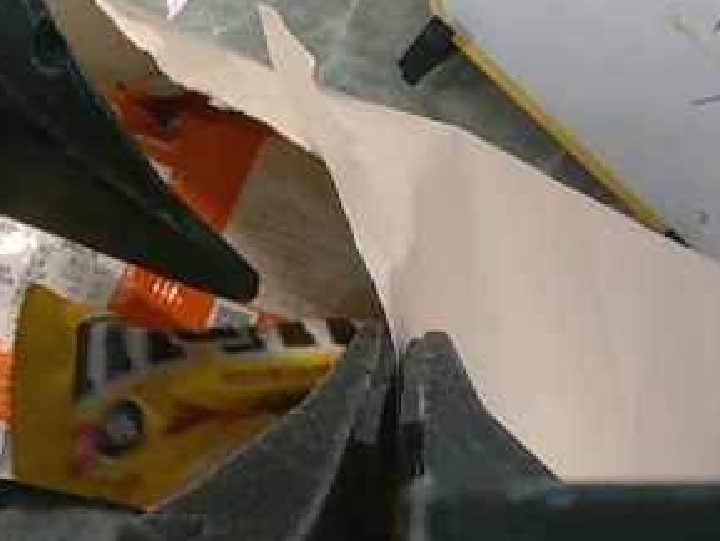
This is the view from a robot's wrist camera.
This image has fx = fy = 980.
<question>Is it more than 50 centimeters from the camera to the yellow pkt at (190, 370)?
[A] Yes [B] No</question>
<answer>B</answer>
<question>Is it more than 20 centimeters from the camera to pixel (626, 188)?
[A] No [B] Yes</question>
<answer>B</answer>
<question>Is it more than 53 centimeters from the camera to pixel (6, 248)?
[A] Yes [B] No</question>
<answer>B</answer>
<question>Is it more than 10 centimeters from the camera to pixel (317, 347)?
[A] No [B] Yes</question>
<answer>B</answer>
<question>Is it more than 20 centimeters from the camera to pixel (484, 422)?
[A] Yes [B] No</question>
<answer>B</answer>
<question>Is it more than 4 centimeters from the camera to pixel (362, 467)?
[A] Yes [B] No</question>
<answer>A</answer>
